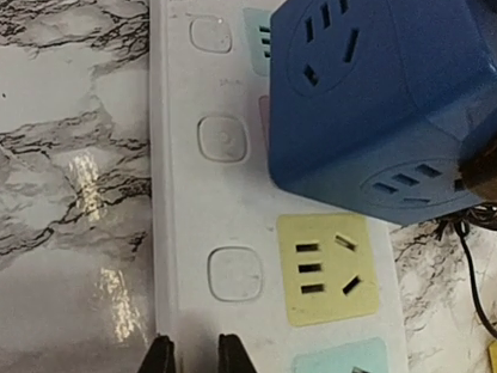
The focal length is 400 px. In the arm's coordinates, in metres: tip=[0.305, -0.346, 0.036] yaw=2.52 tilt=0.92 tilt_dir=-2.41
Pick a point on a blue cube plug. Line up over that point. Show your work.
Blue cube plug: pixel (406, 57)
Spot straight below the gripper: (198, 353)
Offset right in the image: about 0.024 m
Offset up in the image: about 0.050 m
Image right, in the arm's axes = (cos(yaw), sin(yaw)) = (cos(2.52), sin(2.52)) = (-0.813, 0.582)
Image up, in the arm's axes = (-sin(yaw), cos(yaw)) = (-0.582, -0.813)
Move = offset right * image right + offset up * image up = 0.024 * (-0.813, 0.582) + 0.050 * (-0.582, -0.813) = (-0.049, -0.027) m
New position = tip + move = (0.305, -0.346) + (-0.049, -0.027) = (0.256, -0.373) m
Length of the move = sqrt((-0.049)^2 + (-0.027)^2) = 0.056 m
Lined up before moving (within 0.02 m)? 0.056 >= 0.02, so no
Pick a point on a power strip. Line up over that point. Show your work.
Power strip: pixel (261, 263)
Spot straight below the gripper: (198, 353)
Offset right in the image: about 0.018 m
Offset up in the image: about 0.024 m
Image right, in the arm's axes = (cos(yaw), sin(yaw)) = (cos(2.52), sin(2.52)) = (-0.813, 0.582)
Image up, in the arm's axes = (-sin(yaw), cos(yaw)) = (-0.582, -0.813)
Move = offset right * image right + offset up * image up = 0.018 * (-0.813, 0.582) + 0.024 * (-0.582, -0.813) = (-0.029, -0.009) m
New position = tip + move = (0.305, -0.346) + (-0.029, -0.009) = (0.276, -0.355) m
Length of the move = sqrt((-0.029)^2 + (-0.009)^2) = 0.030 m
Lined up before moving (within 0.02 m)? 0.030 >= 0.02, so no
